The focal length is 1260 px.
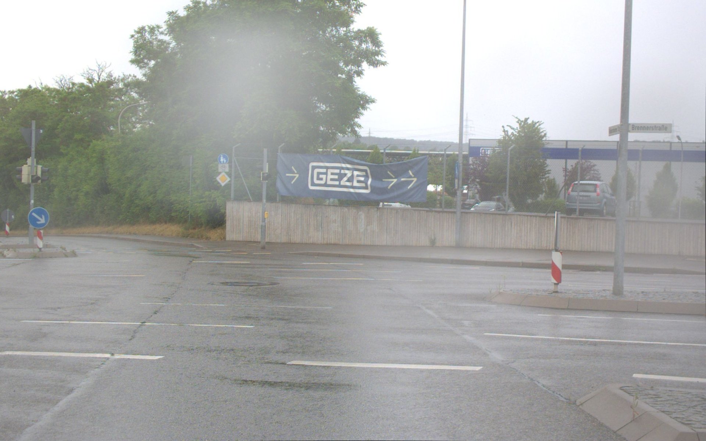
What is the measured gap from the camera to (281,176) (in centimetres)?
4903

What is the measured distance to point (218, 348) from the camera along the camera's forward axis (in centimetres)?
1307

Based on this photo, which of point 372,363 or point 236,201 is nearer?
point 372,363

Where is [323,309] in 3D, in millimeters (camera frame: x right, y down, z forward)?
(-394, 1346, 18203)

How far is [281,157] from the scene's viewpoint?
48.4 m

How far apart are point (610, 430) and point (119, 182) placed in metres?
73.2

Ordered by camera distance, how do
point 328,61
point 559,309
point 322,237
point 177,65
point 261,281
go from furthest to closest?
point 177,65
point 328,61
point 322,237
point 261,281
point 559,309

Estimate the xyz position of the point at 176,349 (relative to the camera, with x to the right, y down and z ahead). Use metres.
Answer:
(-1.79, 1.36, 12.95)

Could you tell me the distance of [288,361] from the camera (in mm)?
12242

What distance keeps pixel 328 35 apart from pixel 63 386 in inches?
1646

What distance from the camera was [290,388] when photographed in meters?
10.3

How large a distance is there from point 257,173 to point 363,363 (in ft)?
128

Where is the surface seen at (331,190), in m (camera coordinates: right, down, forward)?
(-0.69, -0.89, 43.89)

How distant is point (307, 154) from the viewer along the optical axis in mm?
44800

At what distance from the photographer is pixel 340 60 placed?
4815 centimetres

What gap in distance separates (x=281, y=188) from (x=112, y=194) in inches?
1309

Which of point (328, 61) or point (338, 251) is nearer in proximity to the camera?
point (338, 251)

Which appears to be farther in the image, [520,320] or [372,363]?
[520,320]

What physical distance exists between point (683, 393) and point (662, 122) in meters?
11.0

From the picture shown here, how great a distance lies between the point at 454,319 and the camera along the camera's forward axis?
1656 cm

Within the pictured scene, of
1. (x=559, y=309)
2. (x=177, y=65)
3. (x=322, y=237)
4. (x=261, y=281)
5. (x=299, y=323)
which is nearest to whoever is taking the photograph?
(x=299, y=323)

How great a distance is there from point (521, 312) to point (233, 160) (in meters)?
30.6

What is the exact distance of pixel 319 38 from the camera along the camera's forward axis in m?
49.5
